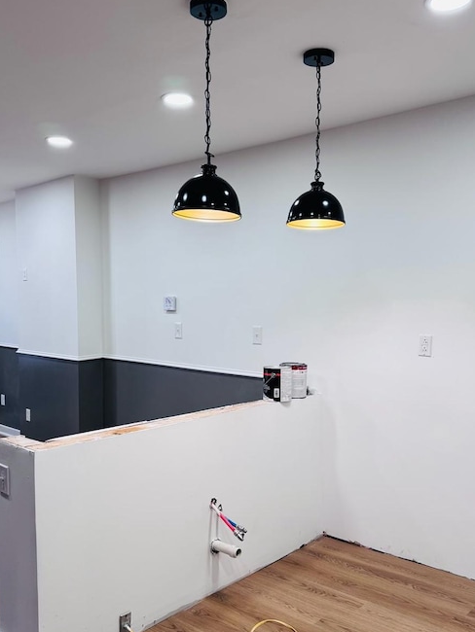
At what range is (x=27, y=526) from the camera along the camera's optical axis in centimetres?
202

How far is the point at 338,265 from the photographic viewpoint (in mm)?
3409

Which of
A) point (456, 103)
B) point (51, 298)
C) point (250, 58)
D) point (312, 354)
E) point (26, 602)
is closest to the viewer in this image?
point (26, 602)

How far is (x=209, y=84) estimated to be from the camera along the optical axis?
2.80 m

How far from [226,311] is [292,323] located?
1.86 feet

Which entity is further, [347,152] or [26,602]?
[347,152]

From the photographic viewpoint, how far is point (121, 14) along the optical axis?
2.13m

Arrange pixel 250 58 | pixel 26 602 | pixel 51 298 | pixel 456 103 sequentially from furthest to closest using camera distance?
pixel 51 298, pixel 456 103, pixel 250 58, pixel 26 602

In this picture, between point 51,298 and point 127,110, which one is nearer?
point 127,110

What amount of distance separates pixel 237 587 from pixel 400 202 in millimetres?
2221

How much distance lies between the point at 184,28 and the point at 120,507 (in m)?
1.90

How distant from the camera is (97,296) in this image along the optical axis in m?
4.87

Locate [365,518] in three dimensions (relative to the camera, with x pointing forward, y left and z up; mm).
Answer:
(3292, -760, -1205)

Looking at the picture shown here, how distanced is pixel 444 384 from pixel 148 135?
230cm

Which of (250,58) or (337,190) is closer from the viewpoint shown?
(250,58)

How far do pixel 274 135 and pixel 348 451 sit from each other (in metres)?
1.99

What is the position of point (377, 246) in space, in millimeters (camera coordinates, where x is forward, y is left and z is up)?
(3254, -794, 391)

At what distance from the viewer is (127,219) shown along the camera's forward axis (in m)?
4.68

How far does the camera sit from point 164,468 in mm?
2465

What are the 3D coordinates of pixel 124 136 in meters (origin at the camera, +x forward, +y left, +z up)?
(3.62, 0.71, 1.11)

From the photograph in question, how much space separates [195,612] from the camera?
2544mm

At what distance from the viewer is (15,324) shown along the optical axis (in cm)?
596

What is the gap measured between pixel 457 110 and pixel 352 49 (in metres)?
0.85
